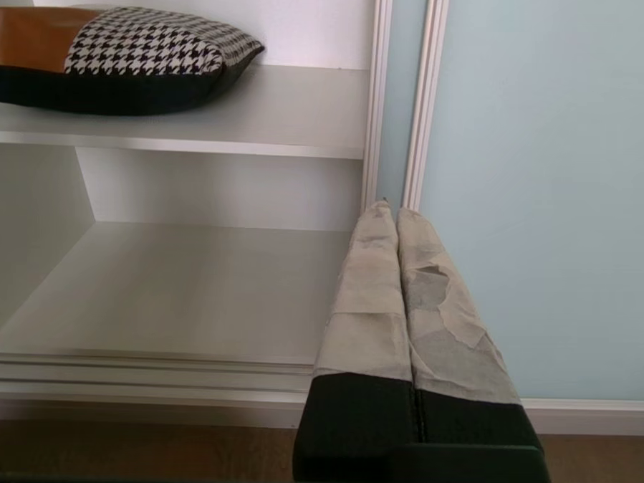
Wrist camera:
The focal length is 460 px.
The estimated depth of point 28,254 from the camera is 100.7 cm.
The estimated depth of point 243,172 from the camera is 114.7 cm.
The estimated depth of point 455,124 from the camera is 53.4 cm.
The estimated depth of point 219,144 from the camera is 64.7 cm.
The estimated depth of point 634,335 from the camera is 69.2 cm.
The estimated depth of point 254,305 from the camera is 99.8 cm.
